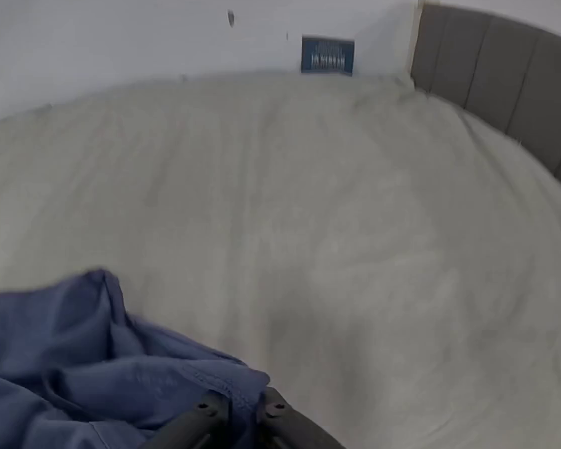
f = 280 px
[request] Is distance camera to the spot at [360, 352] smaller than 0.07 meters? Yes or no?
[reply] no
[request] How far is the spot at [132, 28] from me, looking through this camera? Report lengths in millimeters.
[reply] ~703 millimeters
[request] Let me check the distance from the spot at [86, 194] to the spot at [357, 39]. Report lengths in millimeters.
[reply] ~941 millimeters
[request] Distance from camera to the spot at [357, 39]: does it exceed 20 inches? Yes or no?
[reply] yes
